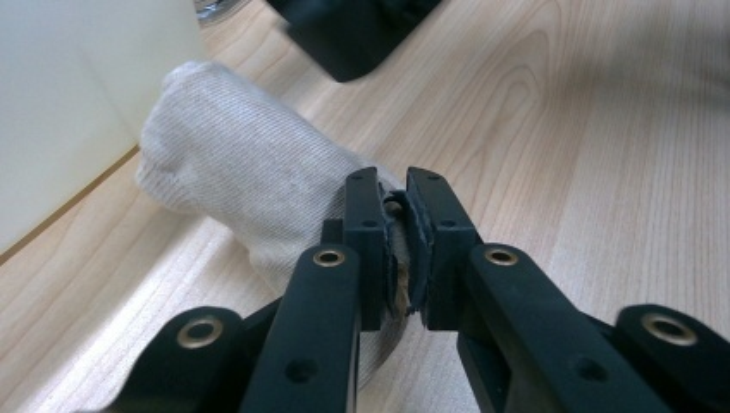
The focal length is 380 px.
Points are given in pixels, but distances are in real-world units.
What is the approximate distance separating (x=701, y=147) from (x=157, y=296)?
236mm

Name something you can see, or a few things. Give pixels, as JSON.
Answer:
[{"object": "rolled grey-white cloth", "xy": [241, 172]}]

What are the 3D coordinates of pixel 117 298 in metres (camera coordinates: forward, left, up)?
(0.119, 0.079, -0.029)

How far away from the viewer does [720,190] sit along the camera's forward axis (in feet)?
0.523

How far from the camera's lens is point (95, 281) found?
121mm

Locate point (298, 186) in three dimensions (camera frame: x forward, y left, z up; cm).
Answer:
(8.7, 1.5, 0.5)

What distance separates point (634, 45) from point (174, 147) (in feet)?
0.807

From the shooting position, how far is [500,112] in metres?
0.175

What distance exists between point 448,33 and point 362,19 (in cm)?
14.5

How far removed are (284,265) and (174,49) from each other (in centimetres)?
10.1

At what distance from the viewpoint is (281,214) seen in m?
0.087

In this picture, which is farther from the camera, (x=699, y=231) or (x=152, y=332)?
(x=699, y=231)

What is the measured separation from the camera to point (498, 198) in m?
0.149

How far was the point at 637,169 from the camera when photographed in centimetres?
16.2

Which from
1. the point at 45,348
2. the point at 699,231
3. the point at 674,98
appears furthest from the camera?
the point at 674,98

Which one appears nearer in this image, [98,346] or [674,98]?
[98,346]

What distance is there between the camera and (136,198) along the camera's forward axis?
0.138 m

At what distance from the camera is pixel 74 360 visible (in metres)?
0.108
